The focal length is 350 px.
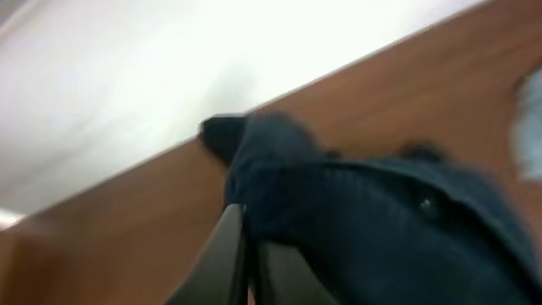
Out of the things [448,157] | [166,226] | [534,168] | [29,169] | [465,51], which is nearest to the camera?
[534,168]

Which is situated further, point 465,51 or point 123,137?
point 123,137

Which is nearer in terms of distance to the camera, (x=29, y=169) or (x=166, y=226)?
(x=166, y=226)

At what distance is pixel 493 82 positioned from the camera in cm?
50.3

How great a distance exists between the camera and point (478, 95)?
1.656 ft

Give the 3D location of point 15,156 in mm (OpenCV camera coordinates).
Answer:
(-549, 8, 718)

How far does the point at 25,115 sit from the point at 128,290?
384mm

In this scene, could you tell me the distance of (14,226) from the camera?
38.25 inches

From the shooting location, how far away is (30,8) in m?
0.461

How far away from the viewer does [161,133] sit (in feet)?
2.369

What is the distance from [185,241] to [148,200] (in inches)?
6.14

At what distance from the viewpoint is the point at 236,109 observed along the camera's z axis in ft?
2.279

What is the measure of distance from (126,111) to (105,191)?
0.281 metres

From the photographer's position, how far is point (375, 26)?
1.886 feet

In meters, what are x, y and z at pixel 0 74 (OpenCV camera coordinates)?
(-0.436, -0.127, 0.541)

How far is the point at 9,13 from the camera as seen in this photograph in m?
0.466

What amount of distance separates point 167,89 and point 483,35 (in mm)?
508

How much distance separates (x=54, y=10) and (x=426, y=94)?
54.6cm

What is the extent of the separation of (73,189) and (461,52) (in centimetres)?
88.5

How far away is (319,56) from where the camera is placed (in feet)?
1.999

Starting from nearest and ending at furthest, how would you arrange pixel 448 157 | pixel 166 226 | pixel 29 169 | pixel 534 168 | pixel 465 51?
pixel 534 168, pixel 448 157, pixel 465 51, pixel 166 226, pixel 29 169

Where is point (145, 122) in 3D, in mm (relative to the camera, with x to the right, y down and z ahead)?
(-251, -59, 689)

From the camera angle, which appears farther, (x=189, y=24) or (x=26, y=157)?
(x=26, y=157)
